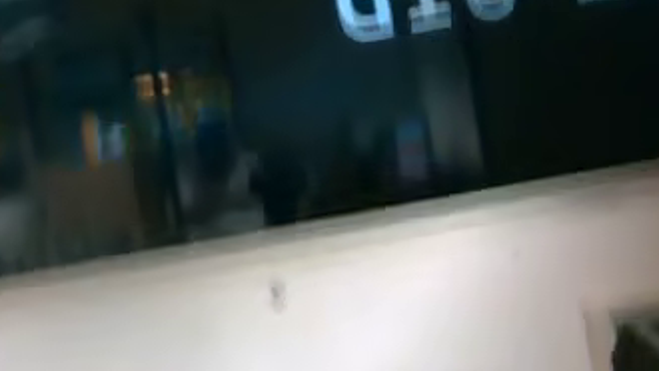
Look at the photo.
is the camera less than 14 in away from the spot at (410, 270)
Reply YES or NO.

NO

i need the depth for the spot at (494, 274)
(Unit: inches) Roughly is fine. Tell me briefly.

Somewhere near 31 in.

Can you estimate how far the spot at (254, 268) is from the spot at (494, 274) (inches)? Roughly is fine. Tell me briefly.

Roughly 11 in.

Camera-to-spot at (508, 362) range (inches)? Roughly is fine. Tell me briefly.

The depth is 31 in.

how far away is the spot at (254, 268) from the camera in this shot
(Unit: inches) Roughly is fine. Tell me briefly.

Roughly 30 in.

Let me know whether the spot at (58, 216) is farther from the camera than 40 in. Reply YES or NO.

NO

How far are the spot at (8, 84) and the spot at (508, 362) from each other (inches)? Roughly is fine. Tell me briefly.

They're about 27 in apart.

